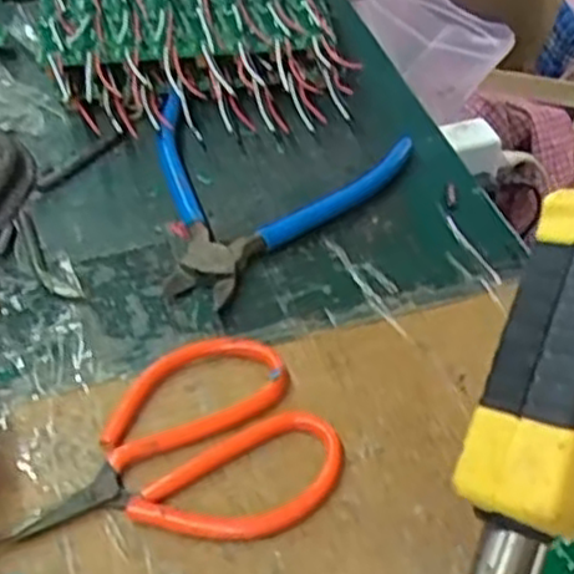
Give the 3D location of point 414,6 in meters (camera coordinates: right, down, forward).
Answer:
(0.085, -0.186, 0.572)

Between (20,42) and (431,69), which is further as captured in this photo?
(431,69)

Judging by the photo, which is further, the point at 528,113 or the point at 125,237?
the point at 528,113

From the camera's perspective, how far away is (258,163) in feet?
1.418

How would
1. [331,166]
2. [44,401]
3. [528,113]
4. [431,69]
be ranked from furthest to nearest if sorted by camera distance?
[528,113] → [431,69] → [331,166] → [44,401]

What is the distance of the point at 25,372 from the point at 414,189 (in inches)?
7.81

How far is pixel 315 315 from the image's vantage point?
14.24 inches

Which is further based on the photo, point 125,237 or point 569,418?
point 125,237

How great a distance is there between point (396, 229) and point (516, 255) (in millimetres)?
57

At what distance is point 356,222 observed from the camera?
1.316 ft

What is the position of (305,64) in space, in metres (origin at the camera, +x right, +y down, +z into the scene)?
(0.010, -0.119, 0.461)

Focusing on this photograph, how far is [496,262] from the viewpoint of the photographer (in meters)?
0.380

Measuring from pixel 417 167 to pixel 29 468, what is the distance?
0.234m

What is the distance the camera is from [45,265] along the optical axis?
386 mm

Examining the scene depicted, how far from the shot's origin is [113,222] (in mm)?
406

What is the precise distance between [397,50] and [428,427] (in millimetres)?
332

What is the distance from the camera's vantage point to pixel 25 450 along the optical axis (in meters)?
0.313

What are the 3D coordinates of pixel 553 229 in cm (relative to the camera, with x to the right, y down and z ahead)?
(6.4, -1.4, 20.2)

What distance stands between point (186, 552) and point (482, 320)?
0.508 feet

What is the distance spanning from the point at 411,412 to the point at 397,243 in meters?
0.098

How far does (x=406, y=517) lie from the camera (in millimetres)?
291

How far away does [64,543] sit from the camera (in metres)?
0.286

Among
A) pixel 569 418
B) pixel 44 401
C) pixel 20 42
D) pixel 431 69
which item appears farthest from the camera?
pixel 431 69
